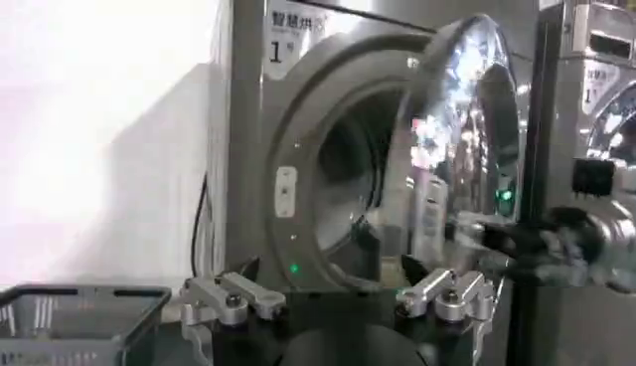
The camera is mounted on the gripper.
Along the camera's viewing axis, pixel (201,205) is 47 inches out.
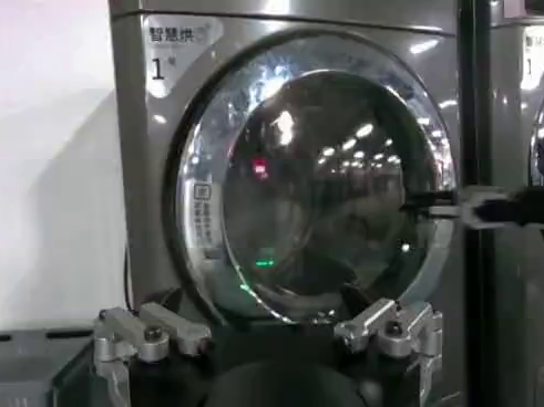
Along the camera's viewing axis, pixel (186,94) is 22 inches out.
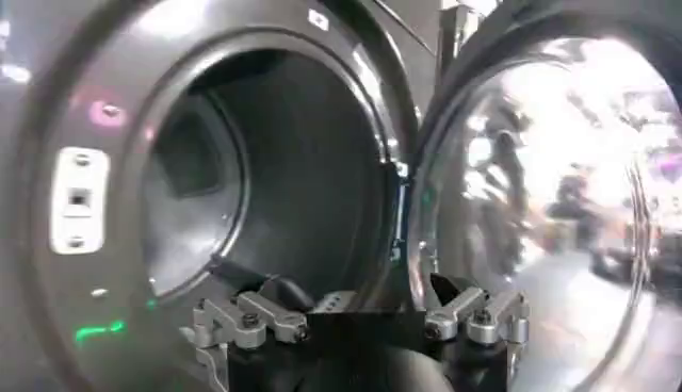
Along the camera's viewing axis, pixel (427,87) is 27 inches out.
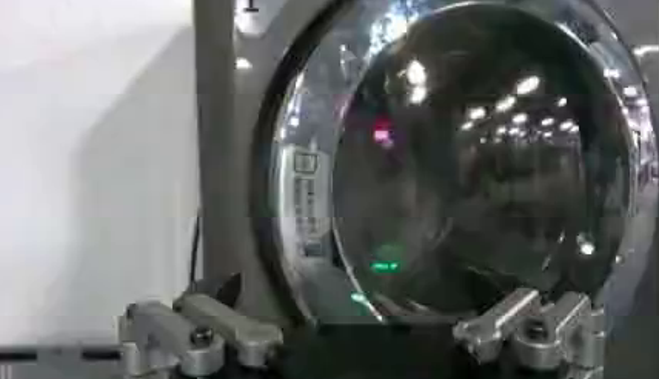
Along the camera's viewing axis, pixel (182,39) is 50 inches out.
